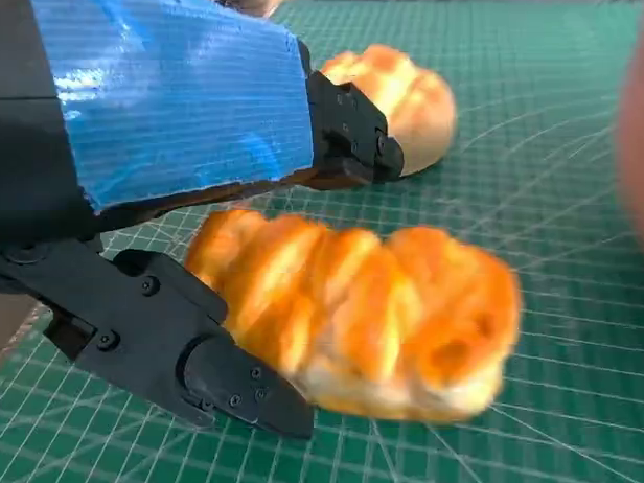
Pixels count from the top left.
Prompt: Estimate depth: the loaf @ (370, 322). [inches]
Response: 4.5in.

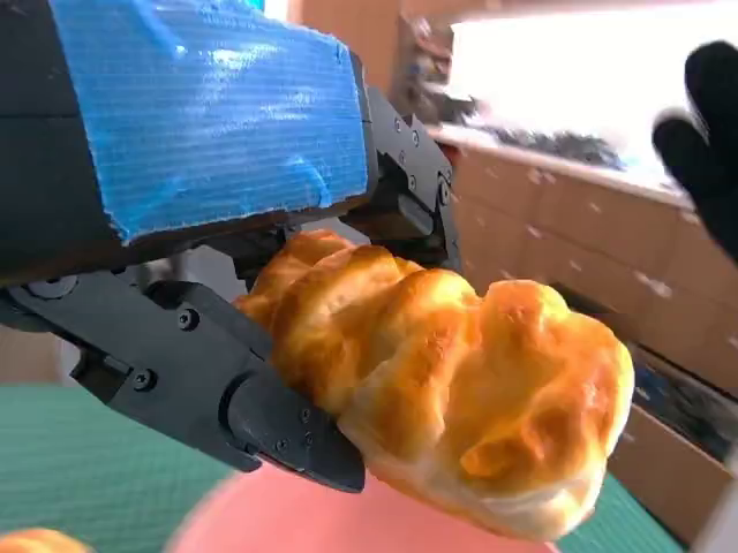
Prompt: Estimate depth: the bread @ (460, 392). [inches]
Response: 4.3in.

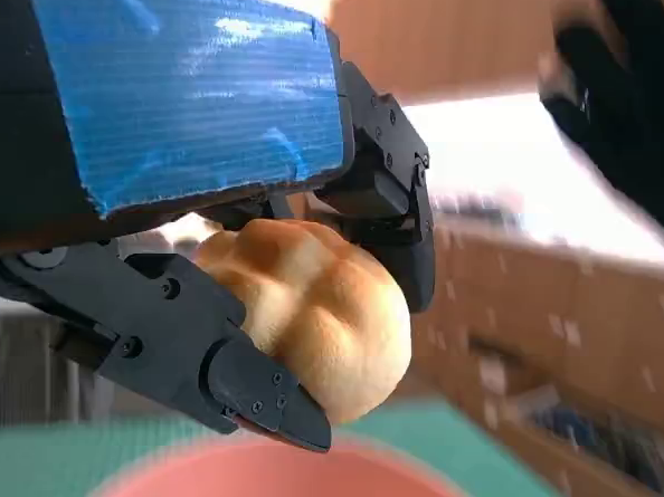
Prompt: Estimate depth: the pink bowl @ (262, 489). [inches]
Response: 9.8in.

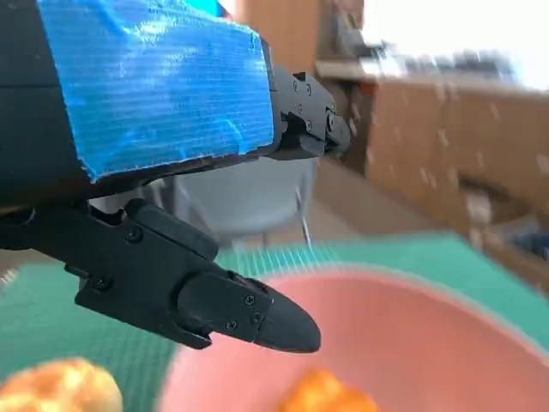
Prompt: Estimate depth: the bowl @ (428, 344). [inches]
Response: 9.1in.

